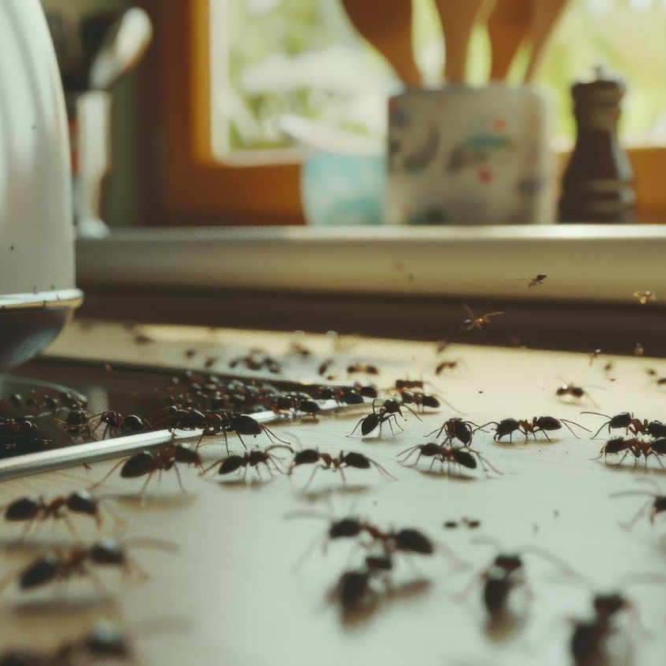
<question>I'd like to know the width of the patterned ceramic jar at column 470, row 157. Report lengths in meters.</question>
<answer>approximately 0.11 meters</answer>
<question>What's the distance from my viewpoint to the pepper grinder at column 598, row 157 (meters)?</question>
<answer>approximately 1.09 meters</answer>
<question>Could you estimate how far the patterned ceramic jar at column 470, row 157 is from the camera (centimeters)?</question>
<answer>approximately 109 centimeters</answer>
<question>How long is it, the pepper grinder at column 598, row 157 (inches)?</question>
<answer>approximately 4 inches</answer>
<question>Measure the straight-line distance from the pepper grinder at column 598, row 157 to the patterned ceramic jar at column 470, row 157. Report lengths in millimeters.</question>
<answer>approximately 89 millimeters</answer>
